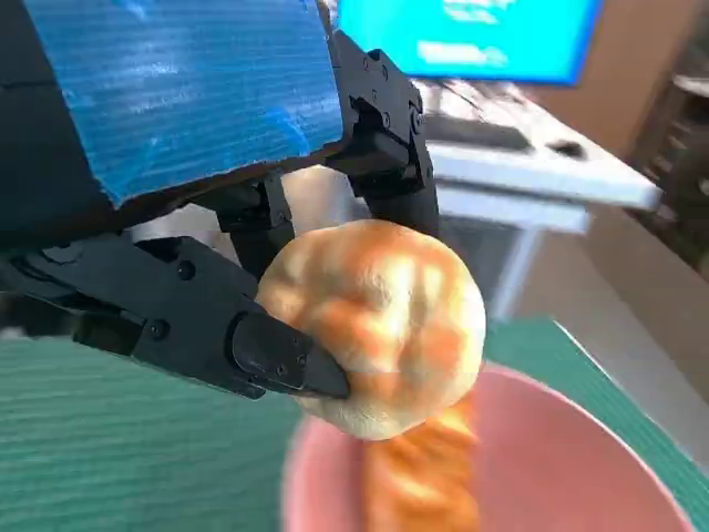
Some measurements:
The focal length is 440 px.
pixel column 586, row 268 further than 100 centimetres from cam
yes
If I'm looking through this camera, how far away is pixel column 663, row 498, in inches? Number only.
8.5
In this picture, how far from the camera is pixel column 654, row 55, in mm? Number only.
2358
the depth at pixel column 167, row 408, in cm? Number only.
33.8
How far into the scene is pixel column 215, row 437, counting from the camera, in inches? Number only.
12.7
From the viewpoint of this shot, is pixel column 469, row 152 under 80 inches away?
yes
